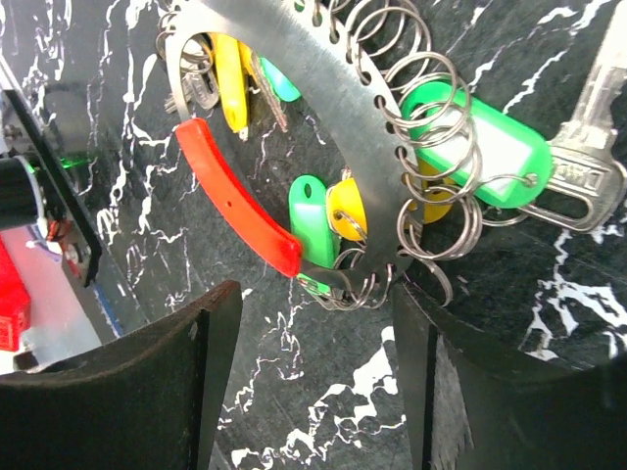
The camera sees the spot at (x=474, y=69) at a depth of 11 cm.
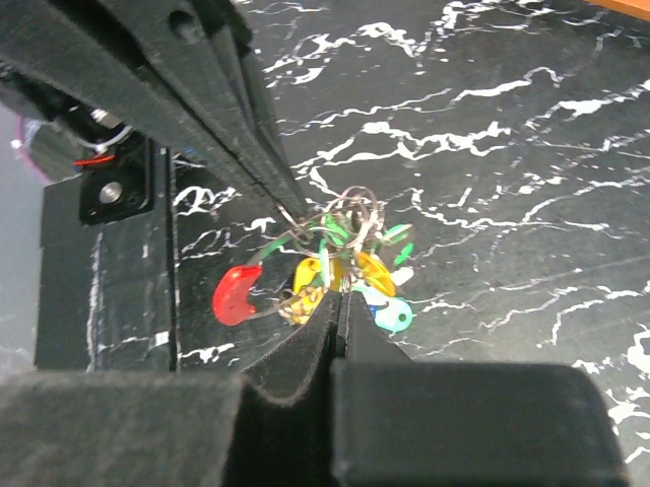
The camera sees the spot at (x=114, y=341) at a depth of 36 cm.
